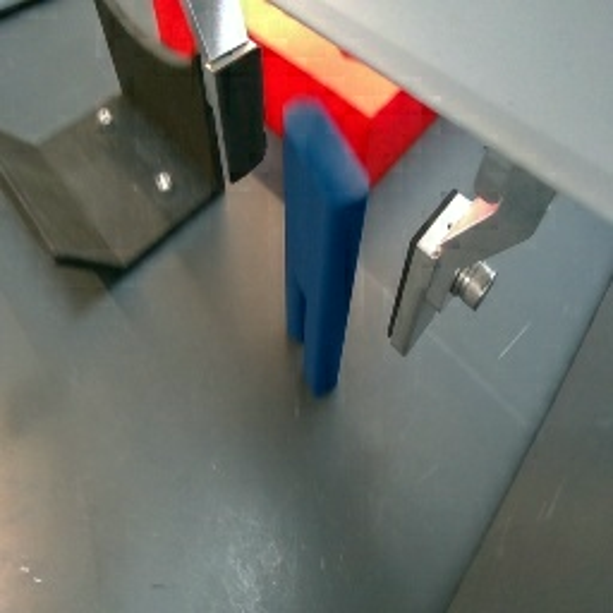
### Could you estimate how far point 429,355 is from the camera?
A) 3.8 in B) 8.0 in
B) 8.0 in

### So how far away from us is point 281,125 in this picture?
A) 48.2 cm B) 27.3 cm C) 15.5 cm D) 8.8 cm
B) 27.3 cm

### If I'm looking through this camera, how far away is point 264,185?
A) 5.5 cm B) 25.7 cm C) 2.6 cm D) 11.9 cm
B) 25.7 cm

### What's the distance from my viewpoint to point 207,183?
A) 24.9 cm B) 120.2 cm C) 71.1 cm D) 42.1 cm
A) 24.9 cm

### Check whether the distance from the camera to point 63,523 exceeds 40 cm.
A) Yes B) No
B) No

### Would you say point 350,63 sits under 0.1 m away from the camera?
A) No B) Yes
A) No

